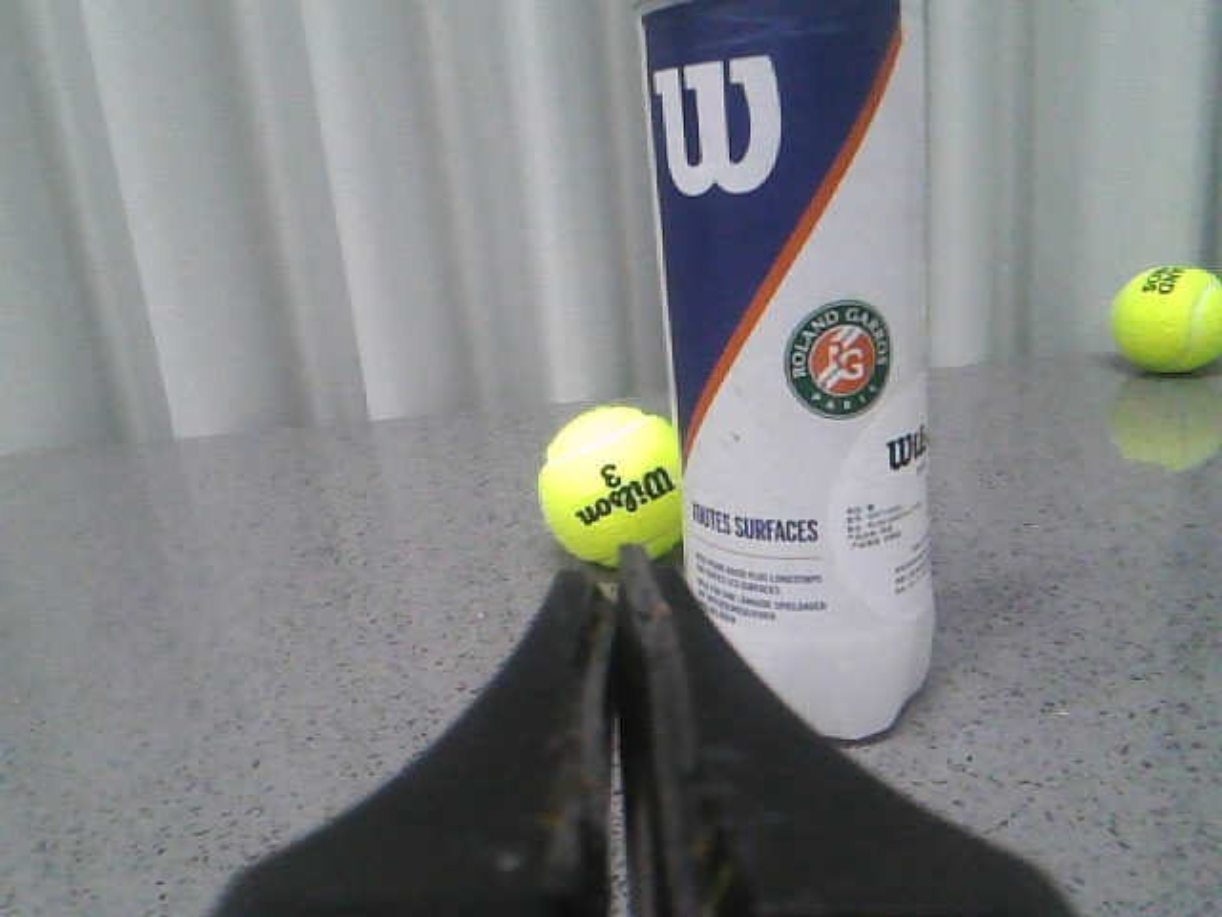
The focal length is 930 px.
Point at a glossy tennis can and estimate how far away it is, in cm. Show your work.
Location: (799, 362)
Edges: (670, 370), (924, 366)
Span in pixels = sqrt((924 - 670)^2 + (370 - 366)^2) = 254 px
Actual span: about 6.7 cm
Depth = focal length * actual span / span in pixels = 930 * 6.7 / 254 = 24.5 cm
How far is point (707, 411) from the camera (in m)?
0.251
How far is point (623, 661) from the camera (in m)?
0.110
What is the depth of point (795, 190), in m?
0.224
